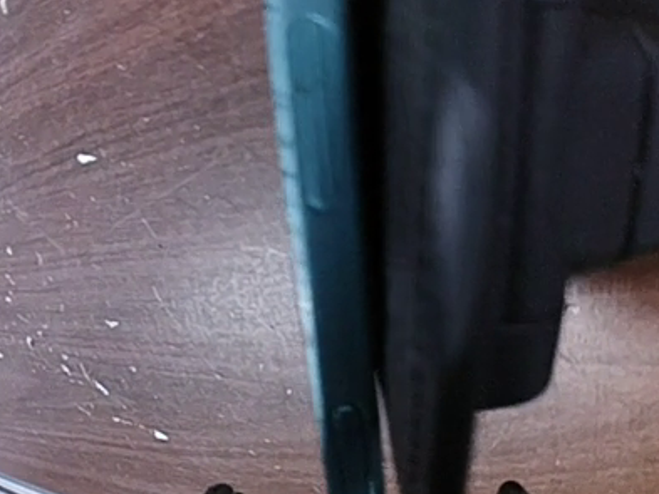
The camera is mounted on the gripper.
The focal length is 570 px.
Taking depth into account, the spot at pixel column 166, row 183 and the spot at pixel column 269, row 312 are 2.0 in apart.
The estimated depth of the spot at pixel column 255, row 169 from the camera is 6.0 in.
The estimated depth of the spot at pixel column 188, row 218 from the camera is 6.7 in.
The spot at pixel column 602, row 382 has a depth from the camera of 5.3 in.
